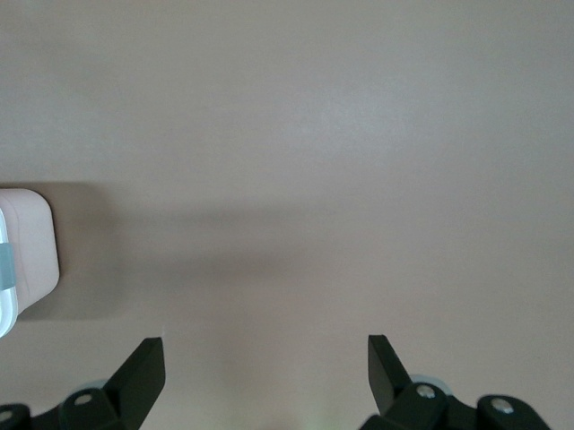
Prompt: Estimate how far pixel (x=323, y=253) lies from pixel (x=342, y=227) in the physical scene.
A) 94 millimetres B) 55 millimetres C) 272 millimetres D) 160 millimetres
Response: B)

Prompt: What's the depth to pixel (x=211, y=16)?
A) 546 millimetres B) 301 millimetres
Response: A)

Prompt: What's the camera depth reading for pixel (x=264, y=51)?
A) 299 millimetres B) 552 millimetres C) 1022 millimetres
Response: B)

Prompt: From this vantage point, how far off is pixel (x=342, y=227)?
A) 598 millimetres B) 295 millimetres
Response: A)

